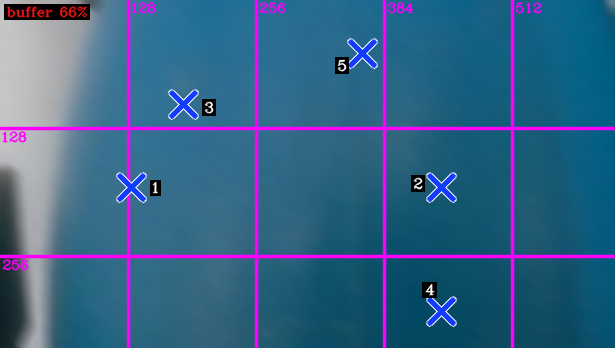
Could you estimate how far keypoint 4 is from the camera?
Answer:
6 cm
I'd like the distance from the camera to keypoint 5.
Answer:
7 cm
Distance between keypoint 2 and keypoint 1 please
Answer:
3 cm
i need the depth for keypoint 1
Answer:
7 cm
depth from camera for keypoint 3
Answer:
7 cm
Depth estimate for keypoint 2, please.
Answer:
6 cm
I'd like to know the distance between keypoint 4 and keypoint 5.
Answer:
2 cm
